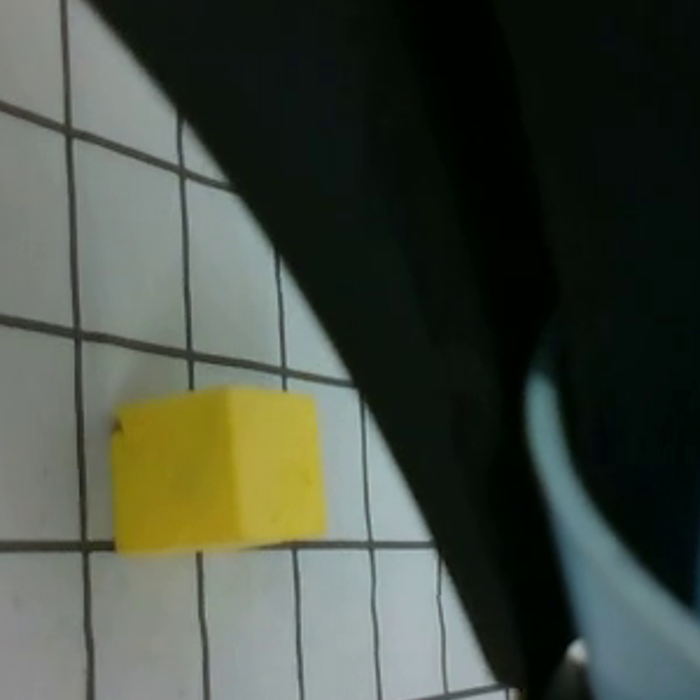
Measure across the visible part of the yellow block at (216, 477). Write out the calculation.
Actual size ≈ 3.3 cm
Edges: (210, 391), (222, 547)
Apparent size = √((222 - 210)² + (547 - 391)²) = 156 px
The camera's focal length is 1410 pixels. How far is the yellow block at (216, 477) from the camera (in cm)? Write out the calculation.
Depth = focal length × actual size / apparent size = 1410 × 3.3 / 156 = 29.8 cm
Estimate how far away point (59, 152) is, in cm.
30.4
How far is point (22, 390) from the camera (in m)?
0.284
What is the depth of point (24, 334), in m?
0.287
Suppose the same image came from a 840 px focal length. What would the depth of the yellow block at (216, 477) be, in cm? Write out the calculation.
Depth = focal length × actual size / apparent size = 840 × 3.3 / 156 = 17.8 cm
